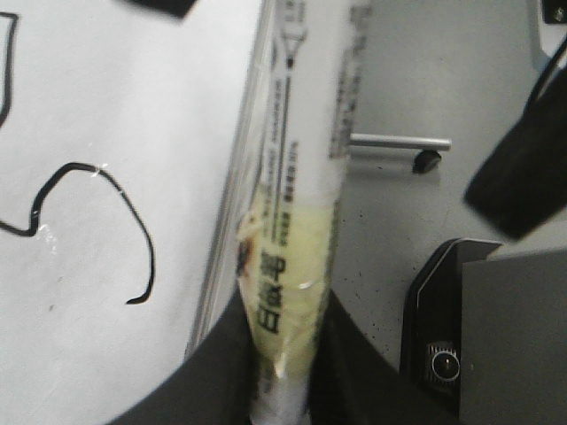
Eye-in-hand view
Question: What depth would a depth sensor at the camera report for the point at (462, 146)?
Answer: 120.1 centimeters

Question: Estimate how far from the lens the point at (358, 366) is.
Answer: 7.7 centimeters

Question: From the point at (358, 366), how far is the point at (211, 115)?
Answer: 20.1 centimeters

Question: Camera-to-point at (211, 115) range?
Answer: 25.4 centimeters

